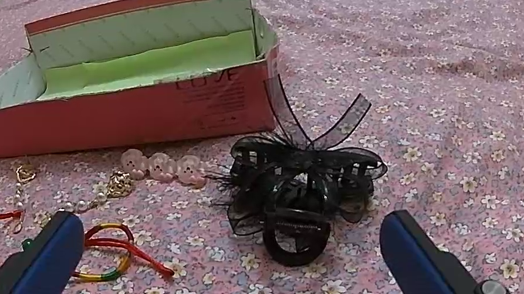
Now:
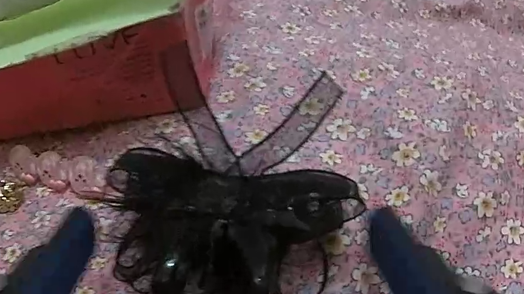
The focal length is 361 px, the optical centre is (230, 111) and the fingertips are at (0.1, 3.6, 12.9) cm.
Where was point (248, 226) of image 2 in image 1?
[320, 176]
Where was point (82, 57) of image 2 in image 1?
[195, 86]
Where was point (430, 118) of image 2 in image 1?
[429, 133]
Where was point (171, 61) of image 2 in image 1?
[256, 95]
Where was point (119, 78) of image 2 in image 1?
[218, 104]
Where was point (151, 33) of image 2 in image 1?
[245, 74]
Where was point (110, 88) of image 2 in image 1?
[209, 111]
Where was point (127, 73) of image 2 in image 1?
[225, 101]
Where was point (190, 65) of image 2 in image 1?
[268, 99]
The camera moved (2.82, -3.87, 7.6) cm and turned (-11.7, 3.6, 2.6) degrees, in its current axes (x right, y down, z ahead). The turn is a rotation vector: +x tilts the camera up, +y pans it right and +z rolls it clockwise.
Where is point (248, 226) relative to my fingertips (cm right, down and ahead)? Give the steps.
Match in image 1: (320, 176)
Lens distortion: small
Corrected for the turn = (320, 176) rotated by (11.7, -3.6, -2.6) degrees = (296, 98)
Disparity in y = 98 - 226 = -128 px
Pixels from centre = 98 - 111 = -13 px
Depth = (focal length × move down - pixels from centre × move ahead) / disparity = (361 × (-3.87) - (-13) × 7.6) / (-128) = (-1397.07 - (-98.8)) / (-128) = -1298.27 / (-128) = 10.1 cm
Right of the camera = (x - centre x) × depth / focal length = (248 - 230) × 10.1 / 361 = 0.5 cm
Down from the camera = (y - centre y) × depth / focal length = (226 - 111) × 10.1 / 361 = 3.2 cm
Offset = (right, down, depth) - fingertips = (0.5, 3.2, 10.1) - (0.1, 3.6, 12.9) = (0.4, -0.4, -2.8) cm
Is that point where the fingertips would close? maybe
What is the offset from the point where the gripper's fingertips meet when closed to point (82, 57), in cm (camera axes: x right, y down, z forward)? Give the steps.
Match in image 1: (195, 86)
Lens distortion: too large to triangulate
Estimated depth ≈ 15.6 cm
Right of the camera ≈ -6.9 cm
Down from the camera ≈ -2.5 cm
Offset = (right, down, depth) - fingertips = (-6.9, -2.5, 15.6) - (0.1, 3.6, 12.9) = (-7.0, -6.1, 2.7) cm
Is that point where the fingertips would close? no
